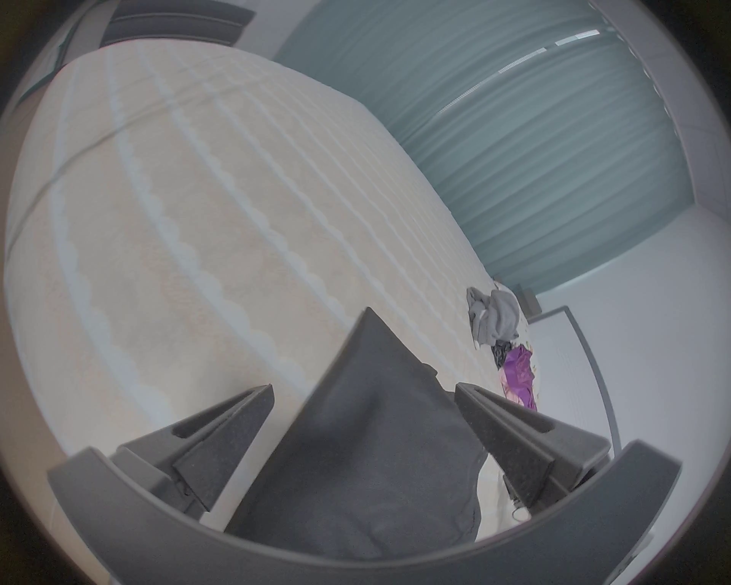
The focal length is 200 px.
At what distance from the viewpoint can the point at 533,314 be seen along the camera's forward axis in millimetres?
1252

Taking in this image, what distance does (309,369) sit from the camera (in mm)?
148

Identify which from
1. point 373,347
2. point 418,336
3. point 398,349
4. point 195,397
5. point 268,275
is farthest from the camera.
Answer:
point 418,336

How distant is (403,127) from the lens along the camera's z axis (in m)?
1.163

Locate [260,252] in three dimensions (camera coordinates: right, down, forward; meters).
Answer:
(-0.091, -0.035, 0.158)

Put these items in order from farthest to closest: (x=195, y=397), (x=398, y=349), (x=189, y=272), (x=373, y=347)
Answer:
(x=398, y=349)
(x=373, y=347)
(x=189, y=272)
(x=195, y=397)

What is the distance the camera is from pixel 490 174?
3.653 ft

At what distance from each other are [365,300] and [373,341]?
5.4 cm

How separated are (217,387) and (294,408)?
5.6 centimetres

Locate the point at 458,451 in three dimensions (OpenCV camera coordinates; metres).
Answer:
(0.119, 0.203, 0.195)

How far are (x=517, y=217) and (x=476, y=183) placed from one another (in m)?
0.404

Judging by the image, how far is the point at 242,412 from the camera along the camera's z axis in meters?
0.067

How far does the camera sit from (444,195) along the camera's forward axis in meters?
1.338

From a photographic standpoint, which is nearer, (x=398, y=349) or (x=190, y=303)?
(x=190, y=303)

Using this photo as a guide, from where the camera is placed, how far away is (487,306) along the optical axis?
51.6 centimetres

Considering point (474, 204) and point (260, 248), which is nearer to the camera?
point (260, 248)

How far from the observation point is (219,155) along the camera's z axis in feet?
0.512

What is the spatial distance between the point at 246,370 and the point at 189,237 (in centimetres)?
10.8

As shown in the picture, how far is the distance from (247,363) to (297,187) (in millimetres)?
210

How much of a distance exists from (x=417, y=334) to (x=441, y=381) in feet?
0.283

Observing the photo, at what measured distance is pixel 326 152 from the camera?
0.314 metres

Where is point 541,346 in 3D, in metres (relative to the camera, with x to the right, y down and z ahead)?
(1.177, 0.361, 1.019)

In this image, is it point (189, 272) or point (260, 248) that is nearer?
point (189, 272)
